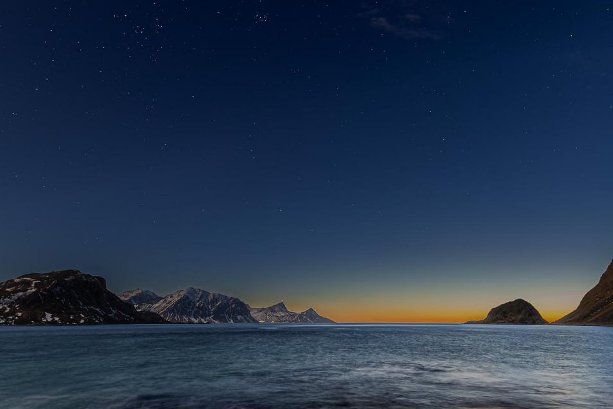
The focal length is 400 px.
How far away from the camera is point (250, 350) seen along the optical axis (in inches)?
2395

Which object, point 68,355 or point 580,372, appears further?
point 68,355

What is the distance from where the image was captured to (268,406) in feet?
65.5

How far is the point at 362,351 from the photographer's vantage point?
57.1m

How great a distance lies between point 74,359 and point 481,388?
45874mm

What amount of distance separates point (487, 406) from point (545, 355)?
121 ft

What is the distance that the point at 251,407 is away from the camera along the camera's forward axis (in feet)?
64.8

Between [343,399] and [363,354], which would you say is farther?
[363,354]

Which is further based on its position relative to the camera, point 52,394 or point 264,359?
point 264,359

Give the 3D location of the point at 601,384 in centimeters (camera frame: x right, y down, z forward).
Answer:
(2065, 1277, 2300)

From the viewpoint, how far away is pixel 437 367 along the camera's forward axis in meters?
35.4

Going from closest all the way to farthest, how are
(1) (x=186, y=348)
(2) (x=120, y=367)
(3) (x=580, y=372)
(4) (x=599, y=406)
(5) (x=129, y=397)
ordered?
(4) (x=599, y=406)
(5) (x=129, y=397)
(3) (x=580, y=372)
(2) (x=120, y=367)
(1) (x=186, y=348)

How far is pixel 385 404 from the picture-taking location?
63.0 ft

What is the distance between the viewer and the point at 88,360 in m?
48.5

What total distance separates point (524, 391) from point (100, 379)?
30.9 metres

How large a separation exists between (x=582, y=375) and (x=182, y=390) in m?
30.4

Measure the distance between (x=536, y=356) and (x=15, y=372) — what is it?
2124 inches

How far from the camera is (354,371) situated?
3382cm

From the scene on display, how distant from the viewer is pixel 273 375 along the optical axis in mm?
32163

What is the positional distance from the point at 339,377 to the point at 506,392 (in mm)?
13122

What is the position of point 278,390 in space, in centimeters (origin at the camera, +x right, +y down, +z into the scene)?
(-154, 1217, 2488)

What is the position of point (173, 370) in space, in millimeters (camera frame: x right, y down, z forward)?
(-11629, 15836, 37990)

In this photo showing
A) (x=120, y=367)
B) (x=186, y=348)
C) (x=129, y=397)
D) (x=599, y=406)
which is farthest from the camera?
(x=186, y=348)
